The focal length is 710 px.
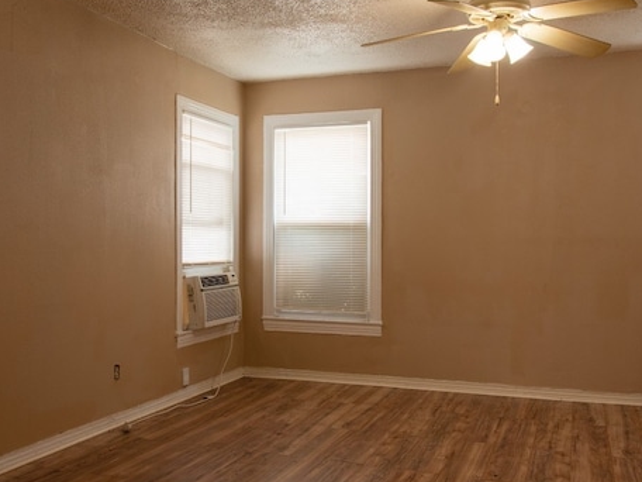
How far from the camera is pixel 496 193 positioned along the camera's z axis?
5.56 metres

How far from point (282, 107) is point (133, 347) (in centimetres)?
254

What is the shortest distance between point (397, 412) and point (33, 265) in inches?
102

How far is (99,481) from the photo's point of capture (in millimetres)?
3455

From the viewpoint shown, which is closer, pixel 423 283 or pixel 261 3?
pixel 261 3

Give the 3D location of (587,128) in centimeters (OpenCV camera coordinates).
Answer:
(197, -83, 535)

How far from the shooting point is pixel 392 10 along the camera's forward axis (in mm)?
4322

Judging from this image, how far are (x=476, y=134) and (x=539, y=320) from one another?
1.50 meters

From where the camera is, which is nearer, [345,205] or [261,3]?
[261,3]

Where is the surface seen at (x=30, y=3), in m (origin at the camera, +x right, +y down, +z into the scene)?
(-1.56, -1.27, 3.74)

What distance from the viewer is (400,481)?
353 centimetres

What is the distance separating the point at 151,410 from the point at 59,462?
1.08 metres

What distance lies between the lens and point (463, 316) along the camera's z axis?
5.63 metres

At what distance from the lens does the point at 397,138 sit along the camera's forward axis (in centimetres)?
581

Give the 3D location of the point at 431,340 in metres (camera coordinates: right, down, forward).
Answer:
(0.88, 0.79, 5.71)

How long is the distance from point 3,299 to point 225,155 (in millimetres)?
2677

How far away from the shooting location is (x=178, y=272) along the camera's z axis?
16.8 feet

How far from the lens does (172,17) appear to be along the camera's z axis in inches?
171

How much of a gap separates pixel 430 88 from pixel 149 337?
2.92 meters

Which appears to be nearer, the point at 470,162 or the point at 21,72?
the point at 21,72

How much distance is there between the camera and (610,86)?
17.4ft
